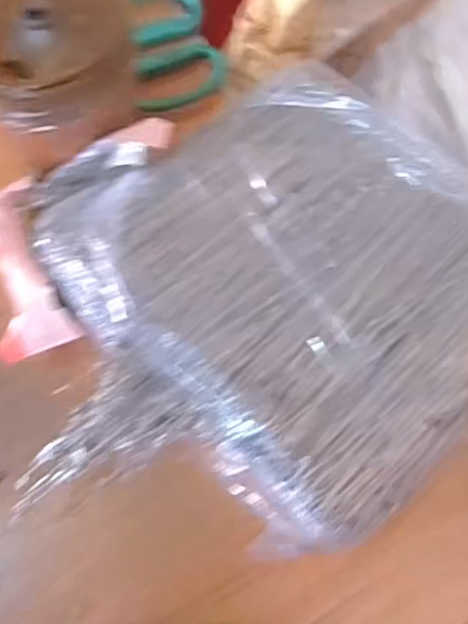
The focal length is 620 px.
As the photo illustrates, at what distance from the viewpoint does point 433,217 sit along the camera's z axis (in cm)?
32.7

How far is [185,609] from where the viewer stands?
0.32m

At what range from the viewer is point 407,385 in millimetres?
295

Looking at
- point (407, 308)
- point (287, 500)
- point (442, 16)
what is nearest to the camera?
point (287, 500)

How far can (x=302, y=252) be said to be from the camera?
1.050 feet

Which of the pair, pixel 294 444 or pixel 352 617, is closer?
pixel 294 444

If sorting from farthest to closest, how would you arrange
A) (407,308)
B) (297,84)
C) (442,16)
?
1. (442,16)
2. (297,84)
3. (407,308)

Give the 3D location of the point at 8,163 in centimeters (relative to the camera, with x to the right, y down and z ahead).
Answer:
(-14.6, -9.5, 40.1)

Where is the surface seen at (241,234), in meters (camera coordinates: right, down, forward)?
(0.003, -0.038, 0.316)

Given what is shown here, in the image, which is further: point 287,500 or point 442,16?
point 442,16

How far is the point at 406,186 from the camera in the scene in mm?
334

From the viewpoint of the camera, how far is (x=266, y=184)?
12.98 inches

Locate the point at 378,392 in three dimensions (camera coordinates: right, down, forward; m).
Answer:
(0.065, 0.037, 0.292)

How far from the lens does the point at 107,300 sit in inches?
11.74

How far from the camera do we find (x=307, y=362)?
0.956ft

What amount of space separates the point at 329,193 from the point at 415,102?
6.70 inches

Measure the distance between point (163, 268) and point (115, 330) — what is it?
0.125 ft

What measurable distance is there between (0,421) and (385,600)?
0.24 m

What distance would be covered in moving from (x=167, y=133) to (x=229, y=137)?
0.108 feet

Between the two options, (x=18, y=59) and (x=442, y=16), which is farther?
(x=442, y=16)

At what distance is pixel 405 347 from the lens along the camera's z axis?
0.988 ft

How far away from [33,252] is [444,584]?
28.5cm

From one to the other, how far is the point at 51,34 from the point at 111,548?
26.2 centimetres
